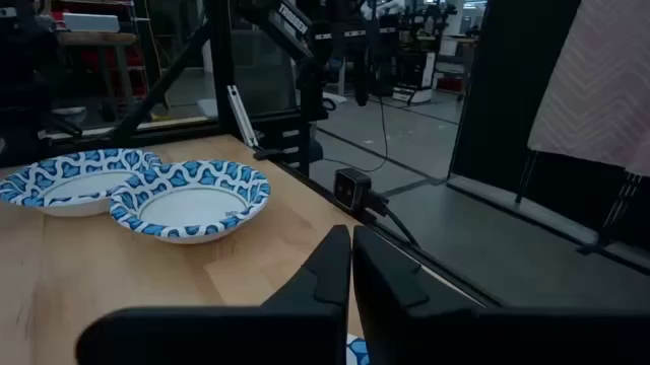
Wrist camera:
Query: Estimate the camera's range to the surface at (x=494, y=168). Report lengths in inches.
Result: 71.5 in
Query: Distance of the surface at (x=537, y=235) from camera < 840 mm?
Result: No
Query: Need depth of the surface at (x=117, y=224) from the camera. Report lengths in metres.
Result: 0.401 m
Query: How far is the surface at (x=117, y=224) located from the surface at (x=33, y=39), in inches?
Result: 12.3 in
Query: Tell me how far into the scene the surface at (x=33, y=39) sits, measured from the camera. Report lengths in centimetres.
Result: 46.7 cm
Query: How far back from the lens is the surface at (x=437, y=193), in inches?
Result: 80.3 in
